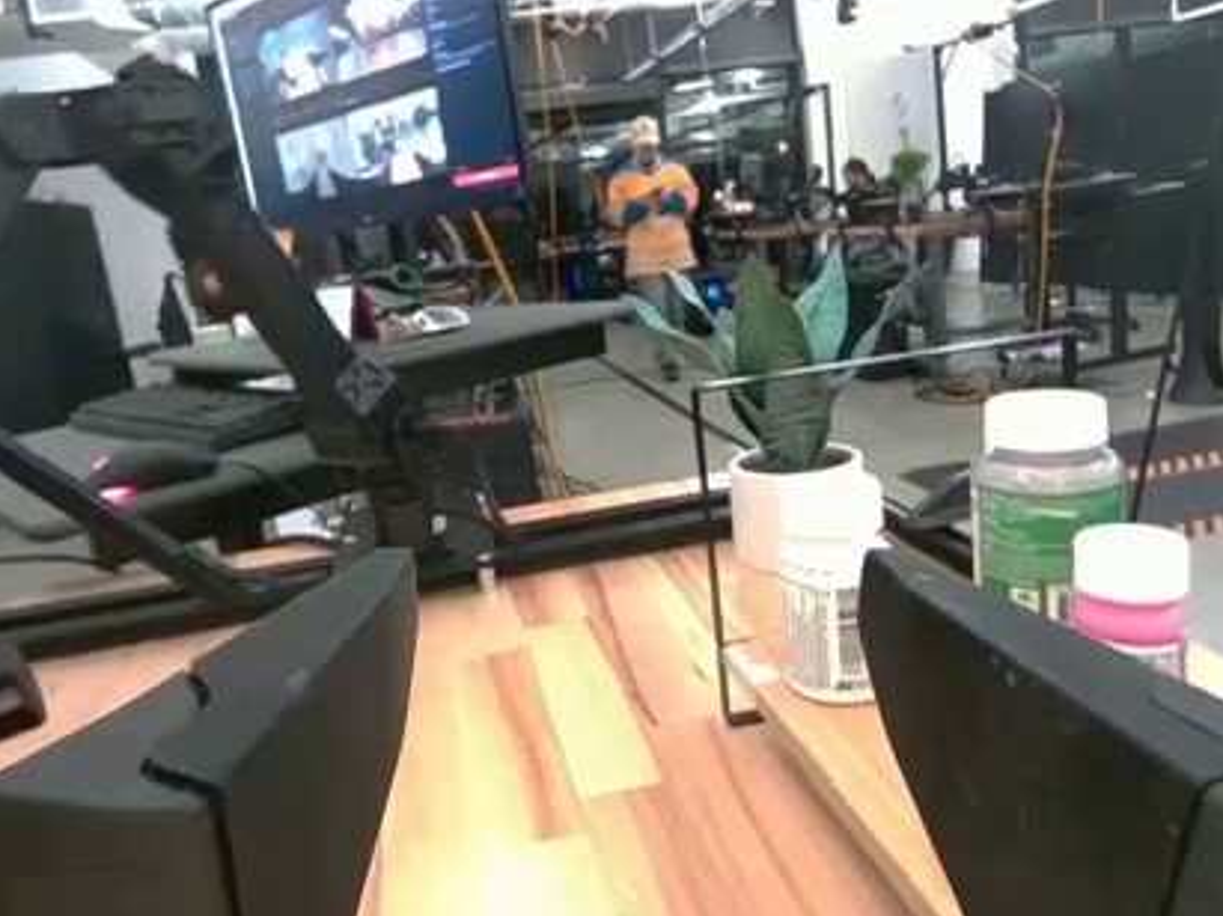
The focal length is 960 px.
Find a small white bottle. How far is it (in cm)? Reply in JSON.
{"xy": [834, 536], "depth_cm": 40.6}
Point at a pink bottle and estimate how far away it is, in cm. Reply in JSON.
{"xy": [1132, 557], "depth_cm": 34.7}
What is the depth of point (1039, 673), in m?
0.073
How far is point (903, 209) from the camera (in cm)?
450.5
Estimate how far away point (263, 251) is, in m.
0.640
